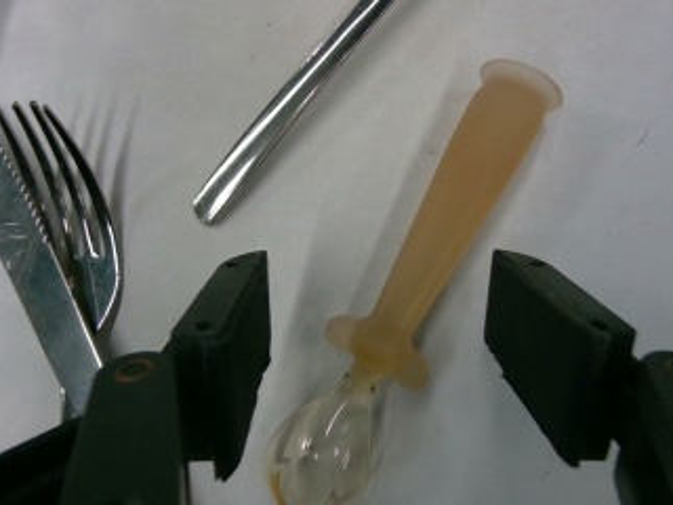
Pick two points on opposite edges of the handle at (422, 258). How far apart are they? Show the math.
Actual span ≈ 8.8 cm
Opposite edges: (369, 369), (517, 64)
Span in pixels = √((517 − 369)² + (369 − 64)²) = 339 px
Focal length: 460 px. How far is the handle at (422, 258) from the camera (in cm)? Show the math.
Depth = focal length × actual span ÷ span in pixels = 460 × 8.8 ÷ 339 = 11.9 cm
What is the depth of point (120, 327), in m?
0.131
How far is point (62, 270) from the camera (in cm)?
12.6
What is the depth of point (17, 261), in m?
0.125
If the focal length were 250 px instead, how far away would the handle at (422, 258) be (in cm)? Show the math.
Depth = focal length × actual span ÷ span in pixels = 250 × 8.8 ÷ 339 = 6.5 cm
